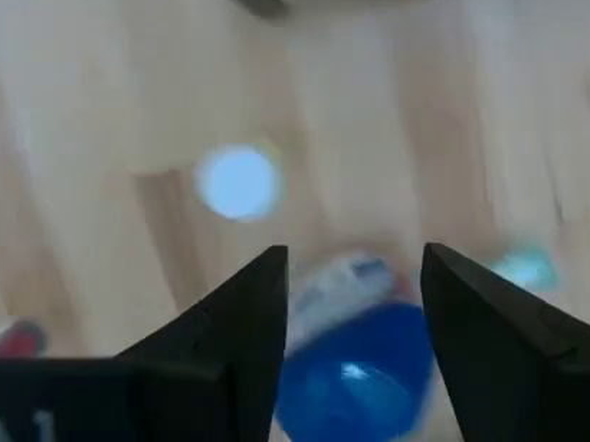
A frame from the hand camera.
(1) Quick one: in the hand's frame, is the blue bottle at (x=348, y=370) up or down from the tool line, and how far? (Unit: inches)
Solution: down by 2.0 in
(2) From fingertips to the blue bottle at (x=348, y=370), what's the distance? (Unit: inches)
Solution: 2.2 in
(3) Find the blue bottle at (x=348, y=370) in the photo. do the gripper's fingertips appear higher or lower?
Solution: higher
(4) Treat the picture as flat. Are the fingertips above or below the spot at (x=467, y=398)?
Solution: above
